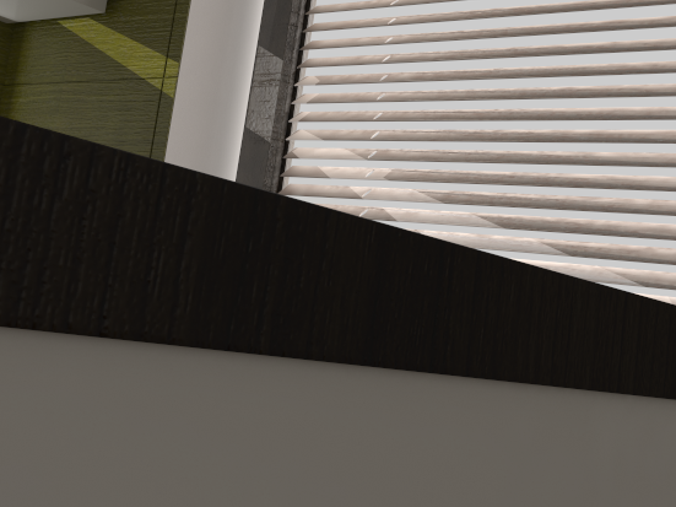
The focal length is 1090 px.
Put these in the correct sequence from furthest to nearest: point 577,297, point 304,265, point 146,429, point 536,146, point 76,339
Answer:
point 536,146 > point 577,297 > point 304,265 > point 146,429 > point 76,339

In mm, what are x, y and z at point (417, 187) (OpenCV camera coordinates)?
(780, -650, 10655)

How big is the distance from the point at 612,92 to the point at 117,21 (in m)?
1.00

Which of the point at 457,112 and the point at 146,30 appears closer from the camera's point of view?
the point at 457,112

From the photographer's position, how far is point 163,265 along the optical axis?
323 millimetres

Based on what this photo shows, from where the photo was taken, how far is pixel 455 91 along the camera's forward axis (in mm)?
1846

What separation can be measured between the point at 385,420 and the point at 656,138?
1272 mm

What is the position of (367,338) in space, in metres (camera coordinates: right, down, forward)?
(0.01, 0.03, 0.40)

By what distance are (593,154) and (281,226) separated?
4.52 feet

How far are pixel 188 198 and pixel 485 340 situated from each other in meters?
0.18

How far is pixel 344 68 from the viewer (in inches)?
415

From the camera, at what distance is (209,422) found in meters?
0.35

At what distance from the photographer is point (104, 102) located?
2106mm

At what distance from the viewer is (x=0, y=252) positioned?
0.28 meters

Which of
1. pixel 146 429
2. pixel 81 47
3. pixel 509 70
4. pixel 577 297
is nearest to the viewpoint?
pixel 146 429

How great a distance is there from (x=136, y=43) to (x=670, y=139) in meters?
1.03

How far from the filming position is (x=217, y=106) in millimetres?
2068

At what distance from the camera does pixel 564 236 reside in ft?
35.9

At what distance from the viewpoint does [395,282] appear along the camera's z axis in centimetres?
41

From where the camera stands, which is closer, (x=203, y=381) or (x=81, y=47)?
(x=203, y=381)

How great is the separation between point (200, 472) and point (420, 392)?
120mm

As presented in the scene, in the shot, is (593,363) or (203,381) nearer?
(203,381)

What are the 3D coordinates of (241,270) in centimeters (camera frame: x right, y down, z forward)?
(-3, 1, 35)
